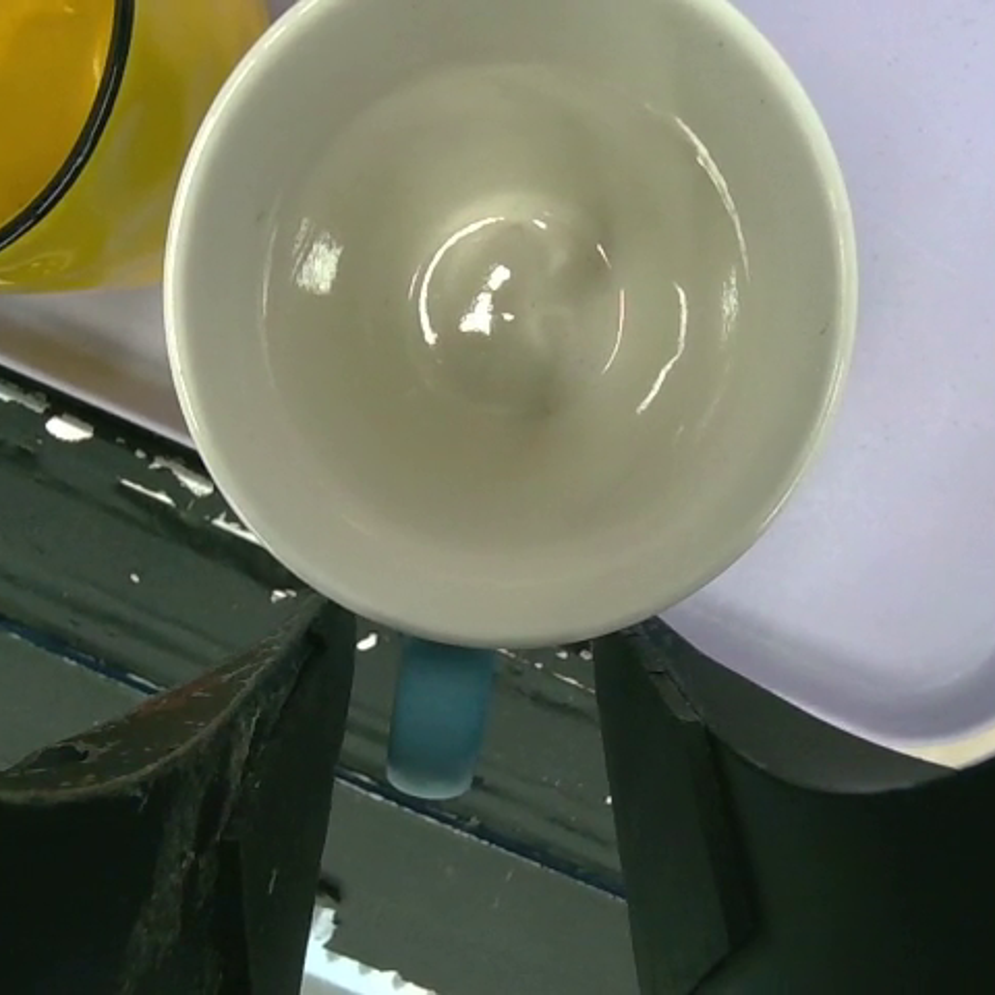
So how far away from us is the yellow cup at (13, 133) in this picture (cm)? Tell me briefly. 18.3 cm, roughly.
Where does the yellow cup at (13, 133) sit, left or right, with respect to the gripper? Tell me briefly. For the yellow cup at (13, 133), it's left.
